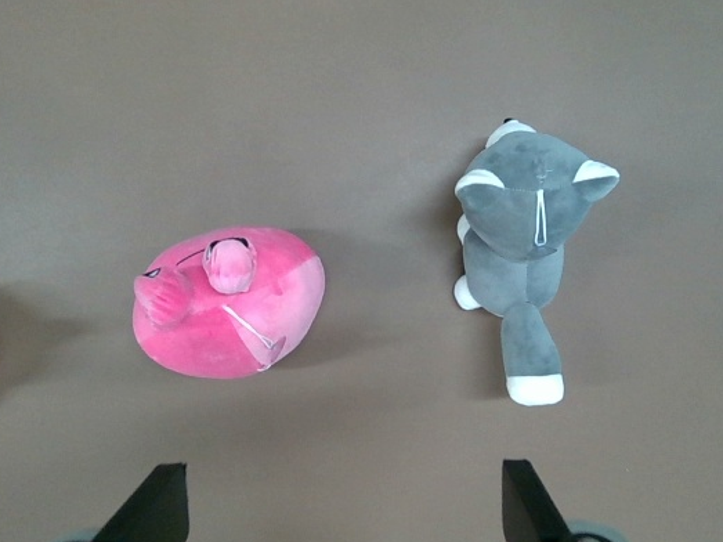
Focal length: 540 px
How far off is the surface at [667, 262] from whoever took this picture? A rough figure will do.
=> about 591 millimetres
Need depth of the surface at [6, 322] from the camera. A rough figure will do.
=> about 627 millimetres
The surface at [299, 432] is how far from the camera? A rough figure will do.
=> about 622 millimetres
